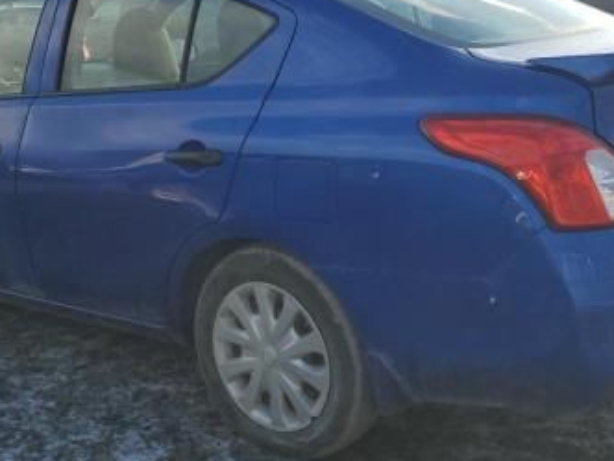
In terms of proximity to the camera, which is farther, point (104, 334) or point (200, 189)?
point (104, 334)

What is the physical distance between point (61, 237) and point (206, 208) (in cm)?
76

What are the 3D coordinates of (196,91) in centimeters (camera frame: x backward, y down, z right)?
(-291, -44, -35)

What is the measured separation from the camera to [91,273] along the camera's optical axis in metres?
3.26

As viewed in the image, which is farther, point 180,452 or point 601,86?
point 180,452

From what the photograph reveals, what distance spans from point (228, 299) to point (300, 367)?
31 cm

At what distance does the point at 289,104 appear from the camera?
106 inches

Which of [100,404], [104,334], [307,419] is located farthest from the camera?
[104,334]

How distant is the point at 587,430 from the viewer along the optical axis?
121 inches

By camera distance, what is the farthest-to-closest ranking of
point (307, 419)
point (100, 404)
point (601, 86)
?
1. point (100, 404)
2. point (307, 419)
3. point (601, 86)

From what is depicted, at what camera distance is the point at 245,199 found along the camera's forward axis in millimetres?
2723

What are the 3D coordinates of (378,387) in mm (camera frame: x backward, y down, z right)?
(-2642, 442, 198)

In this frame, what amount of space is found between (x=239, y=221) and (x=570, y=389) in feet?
3.36

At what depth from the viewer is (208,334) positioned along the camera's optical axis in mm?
2973

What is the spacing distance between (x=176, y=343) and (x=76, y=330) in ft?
3.38

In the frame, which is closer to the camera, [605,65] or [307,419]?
[605,65]

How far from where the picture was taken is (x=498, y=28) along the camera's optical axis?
9.39 ft

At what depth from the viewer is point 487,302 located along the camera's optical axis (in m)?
2.37

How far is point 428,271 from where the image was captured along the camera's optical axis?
2.43 metres

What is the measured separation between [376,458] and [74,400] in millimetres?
1145

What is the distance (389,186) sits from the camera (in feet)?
8.03

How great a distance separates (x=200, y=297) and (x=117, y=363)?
2.88ft

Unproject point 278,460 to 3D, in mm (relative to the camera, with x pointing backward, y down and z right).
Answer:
(-2900, 712, -91)
